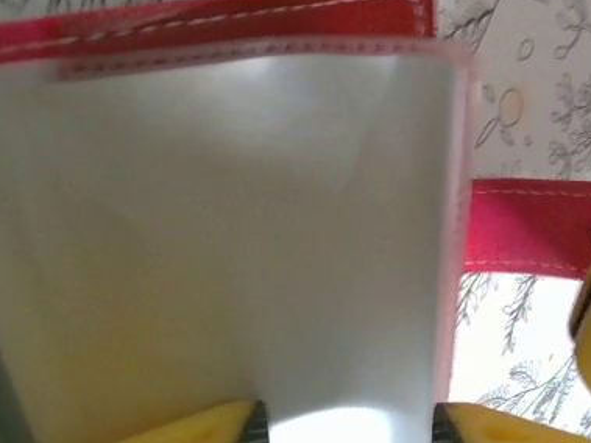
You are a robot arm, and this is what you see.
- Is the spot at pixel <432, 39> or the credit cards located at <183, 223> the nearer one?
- the credit cards located at <183, 223>
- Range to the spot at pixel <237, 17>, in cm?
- 8.6 centimetres
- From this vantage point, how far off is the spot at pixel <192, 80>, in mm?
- 81 millimetres
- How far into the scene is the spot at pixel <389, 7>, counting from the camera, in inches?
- 4.0 inches
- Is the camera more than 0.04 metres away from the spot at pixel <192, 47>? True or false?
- true
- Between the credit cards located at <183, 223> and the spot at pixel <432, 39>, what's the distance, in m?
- 0.058 metres
